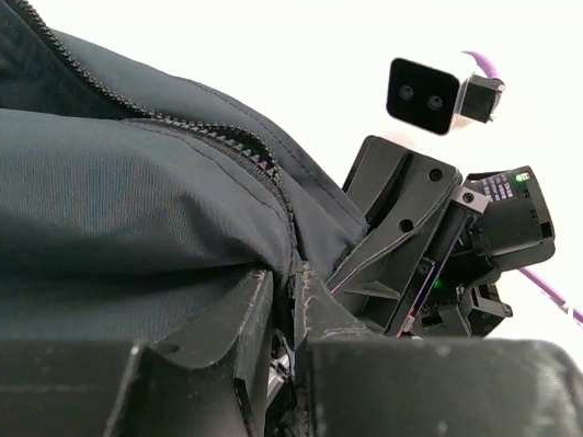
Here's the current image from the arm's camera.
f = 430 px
Query: Is point (550, 140) in excess of 120 cm from the lens?
[A] No
[B] Yes
Result: [A]
Query: Is point (150, 284) in excess of 30 cm from the lens?
[A] Yes
[B] No
Result: [B]
Query: Is point (423, 330) in excess of 80 cm from the lens?
[A] Yes
[B] No
Result: [B]
Query: Is point (307, 136) in excess of 50 cm from the lens?
[A] Yes
[B] No
Result: [A]
Query: Is point (484, 175) in excess of 19 cm from the lens?
[A] Yes
[B] No
Result: [A]
Query: Is point (238, 347) in excess of 10 cm from the lens?
[A] No
[B] Yes
Result: [A]
Query: Could you estimate how far point (56, 305) is from the camera?
[A] 14 cm
[B] 7 cm
Result: [A]
